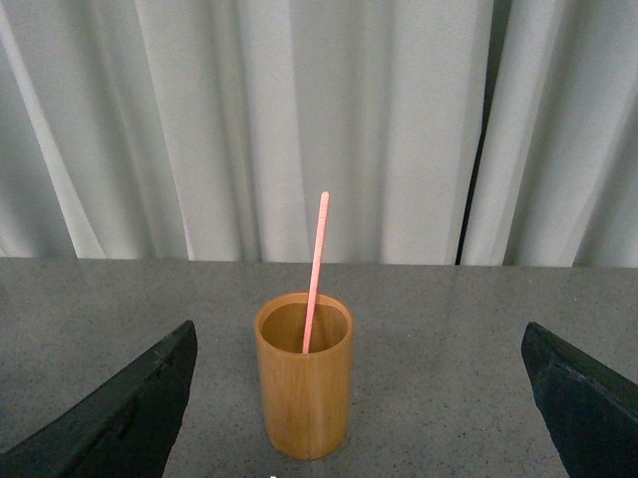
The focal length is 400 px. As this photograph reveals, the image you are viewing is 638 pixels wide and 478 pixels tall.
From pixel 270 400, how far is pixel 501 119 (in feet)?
1.478

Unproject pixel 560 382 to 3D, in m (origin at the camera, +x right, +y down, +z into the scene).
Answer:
(0.052, 0.030, 0.085)

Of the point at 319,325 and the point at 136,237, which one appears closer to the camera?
the point at 319,325

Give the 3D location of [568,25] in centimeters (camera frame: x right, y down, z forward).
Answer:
(30.3, -26.7, 48.0)

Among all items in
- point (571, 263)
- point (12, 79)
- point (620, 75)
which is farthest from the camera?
point (571, 263)

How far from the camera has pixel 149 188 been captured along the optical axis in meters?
0.662

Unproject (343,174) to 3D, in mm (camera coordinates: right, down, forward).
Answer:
(35, -102, 588)

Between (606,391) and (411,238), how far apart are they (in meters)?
0.558

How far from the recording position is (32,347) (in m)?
0.494

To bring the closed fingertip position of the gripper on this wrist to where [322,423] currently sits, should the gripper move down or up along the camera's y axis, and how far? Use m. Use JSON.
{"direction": "down", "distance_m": 0.130}

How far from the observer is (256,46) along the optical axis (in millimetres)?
486

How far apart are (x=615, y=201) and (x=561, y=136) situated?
5.96 inches

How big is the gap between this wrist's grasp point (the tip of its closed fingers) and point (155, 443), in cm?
5.0

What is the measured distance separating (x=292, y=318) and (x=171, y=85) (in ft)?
1.141

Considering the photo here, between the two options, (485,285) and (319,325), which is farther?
(485,285)

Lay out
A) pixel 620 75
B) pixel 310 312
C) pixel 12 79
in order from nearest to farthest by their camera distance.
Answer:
pixel 310 312, pixel 620 75, pixel 12 79

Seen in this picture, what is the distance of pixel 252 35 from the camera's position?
483mm

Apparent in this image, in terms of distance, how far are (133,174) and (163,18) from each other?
0.266m

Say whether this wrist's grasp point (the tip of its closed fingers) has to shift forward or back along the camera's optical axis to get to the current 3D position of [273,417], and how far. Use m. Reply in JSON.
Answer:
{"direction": "forward", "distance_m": 0.242}

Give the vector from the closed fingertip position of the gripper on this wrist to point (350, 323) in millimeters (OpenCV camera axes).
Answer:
(17, 42, 224)

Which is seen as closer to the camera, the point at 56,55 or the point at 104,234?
the point at 56,55

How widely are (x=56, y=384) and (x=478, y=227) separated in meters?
0.594

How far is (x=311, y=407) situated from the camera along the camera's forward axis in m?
0.319

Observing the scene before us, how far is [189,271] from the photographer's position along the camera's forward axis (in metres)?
0.639

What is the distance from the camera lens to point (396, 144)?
1.791ft

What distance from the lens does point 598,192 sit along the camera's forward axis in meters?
0.566

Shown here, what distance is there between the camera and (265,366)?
12.35 inches
